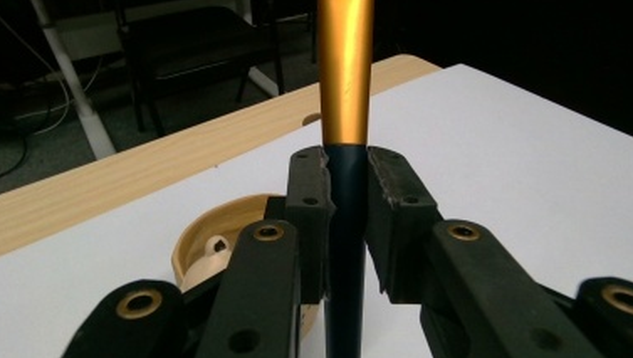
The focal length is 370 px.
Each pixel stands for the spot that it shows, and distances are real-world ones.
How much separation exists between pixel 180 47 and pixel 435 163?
0.91m

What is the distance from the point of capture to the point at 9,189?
1209 millimetres

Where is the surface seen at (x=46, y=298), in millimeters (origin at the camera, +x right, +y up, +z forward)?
(-180, -80, 243)

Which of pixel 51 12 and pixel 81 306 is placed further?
pixel 51 12

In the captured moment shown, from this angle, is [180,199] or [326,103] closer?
[326,103]

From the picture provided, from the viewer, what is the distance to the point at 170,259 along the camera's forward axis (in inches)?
10.60

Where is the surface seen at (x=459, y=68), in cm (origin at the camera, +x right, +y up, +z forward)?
(20.4, 15.9, 51.7)

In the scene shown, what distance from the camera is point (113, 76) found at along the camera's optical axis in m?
1.72

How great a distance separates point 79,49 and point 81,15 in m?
0.12

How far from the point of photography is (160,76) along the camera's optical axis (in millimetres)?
961

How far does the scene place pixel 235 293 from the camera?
2.19 inches

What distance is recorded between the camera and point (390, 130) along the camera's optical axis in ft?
1.31

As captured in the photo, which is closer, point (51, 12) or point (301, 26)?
point (51, 12)

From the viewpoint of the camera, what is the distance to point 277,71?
1163 mm

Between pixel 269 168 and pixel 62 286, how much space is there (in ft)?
0.59

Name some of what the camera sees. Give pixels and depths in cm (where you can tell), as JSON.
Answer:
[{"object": "brush", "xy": [345, 59], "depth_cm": 8.7}, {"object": "small tan pot", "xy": [204, 244]}]

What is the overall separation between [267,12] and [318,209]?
1.16 metres

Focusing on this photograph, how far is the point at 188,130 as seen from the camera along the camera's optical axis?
16.56 inches
